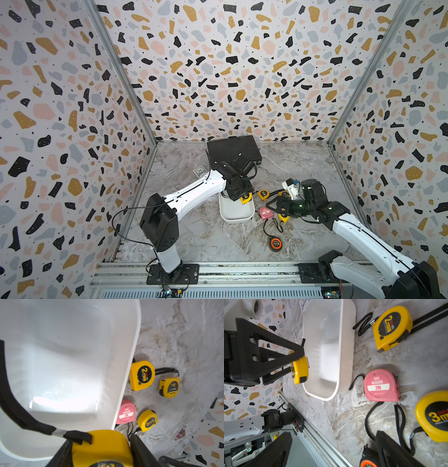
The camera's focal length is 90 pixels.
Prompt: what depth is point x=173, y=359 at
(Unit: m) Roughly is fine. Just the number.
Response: 0.27

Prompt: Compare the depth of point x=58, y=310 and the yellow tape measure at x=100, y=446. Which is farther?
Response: point x=58, y=310

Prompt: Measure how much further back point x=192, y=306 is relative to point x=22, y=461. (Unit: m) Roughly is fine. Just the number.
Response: 0.06

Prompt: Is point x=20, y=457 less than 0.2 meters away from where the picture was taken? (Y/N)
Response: Y

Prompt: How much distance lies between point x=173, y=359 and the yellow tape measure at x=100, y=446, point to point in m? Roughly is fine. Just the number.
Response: 0.28

